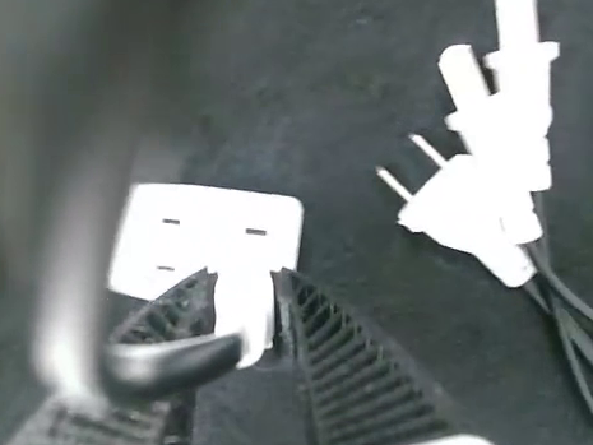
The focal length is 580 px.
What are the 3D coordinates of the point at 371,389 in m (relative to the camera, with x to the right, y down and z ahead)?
(0.012, 0.027, 0.093)

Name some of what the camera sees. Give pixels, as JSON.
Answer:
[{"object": "small white plug", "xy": [253, 323]}, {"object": "white socket block", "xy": [203, 236]}, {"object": "black cable", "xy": [171, 356]}]

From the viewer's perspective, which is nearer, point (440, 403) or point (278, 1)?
point (440, 403)

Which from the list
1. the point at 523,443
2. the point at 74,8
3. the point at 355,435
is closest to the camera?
the point at 355,435

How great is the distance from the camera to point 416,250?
16.8 cm

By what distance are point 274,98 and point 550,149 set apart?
0.079 metres

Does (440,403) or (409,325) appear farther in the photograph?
(409,325)

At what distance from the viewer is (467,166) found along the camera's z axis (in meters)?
0.159

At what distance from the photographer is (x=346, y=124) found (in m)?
0.163

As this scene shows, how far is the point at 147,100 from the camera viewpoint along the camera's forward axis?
0.523 ft

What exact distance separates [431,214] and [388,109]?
32mm

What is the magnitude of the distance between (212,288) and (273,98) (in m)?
0.064

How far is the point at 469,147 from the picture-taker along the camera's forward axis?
0.507ft

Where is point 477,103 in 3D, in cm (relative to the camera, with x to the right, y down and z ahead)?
(4.7, -3.1, 15.0)

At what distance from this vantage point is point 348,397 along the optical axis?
0.302 ft

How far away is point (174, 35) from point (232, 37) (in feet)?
0.053

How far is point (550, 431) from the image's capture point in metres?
0.177

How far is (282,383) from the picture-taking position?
171 millimetres
